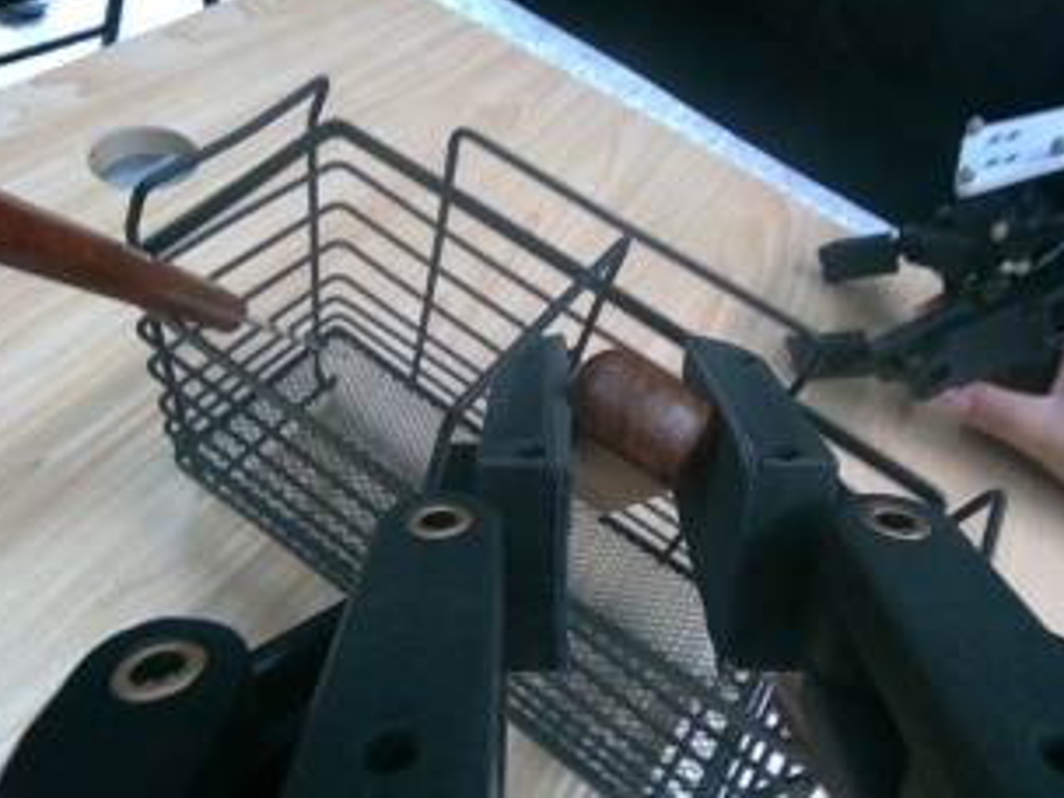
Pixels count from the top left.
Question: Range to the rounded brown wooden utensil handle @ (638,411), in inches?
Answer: 3.7 in.

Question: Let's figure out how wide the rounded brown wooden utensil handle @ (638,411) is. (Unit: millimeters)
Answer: 12 mm.

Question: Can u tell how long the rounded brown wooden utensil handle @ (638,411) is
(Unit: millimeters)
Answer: 19 mm.

